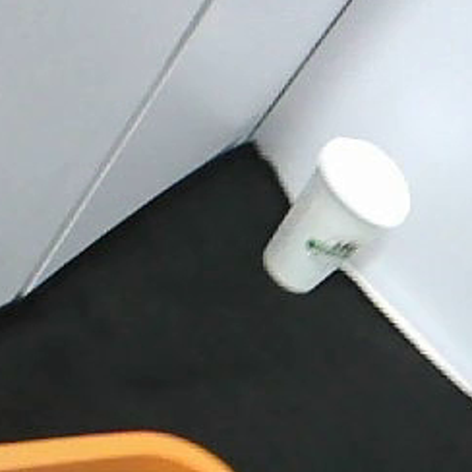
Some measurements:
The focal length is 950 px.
In reality, the paper cup is 73 mm wide.
In this image, the depth of the paper cup is roughly 794 mm.
Physically, the paper cup is about 141 mm in length.
